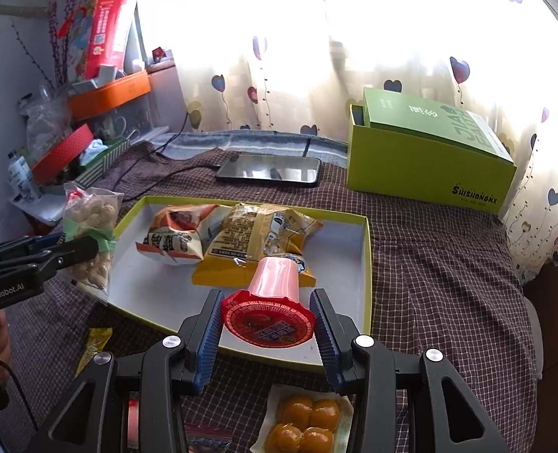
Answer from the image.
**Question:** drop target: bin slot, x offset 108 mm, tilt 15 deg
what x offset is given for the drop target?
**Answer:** 108 mm

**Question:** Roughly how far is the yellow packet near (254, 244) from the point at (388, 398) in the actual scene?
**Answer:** 16 centimetres

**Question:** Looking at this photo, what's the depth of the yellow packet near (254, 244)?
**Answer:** 19 centimetres

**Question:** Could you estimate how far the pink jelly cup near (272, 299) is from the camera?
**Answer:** 10 centimetres

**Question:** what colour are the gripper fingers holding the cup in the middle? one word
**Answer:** black

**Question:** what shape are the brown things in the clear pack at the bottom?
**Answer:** round, like little buns

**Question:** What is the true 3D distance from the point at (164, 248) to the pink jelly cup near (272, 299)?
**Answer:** 15 centimetres

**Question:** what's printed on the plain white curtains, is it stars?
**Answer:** no, the curtains have heart-shaped balloons on them, not stars.

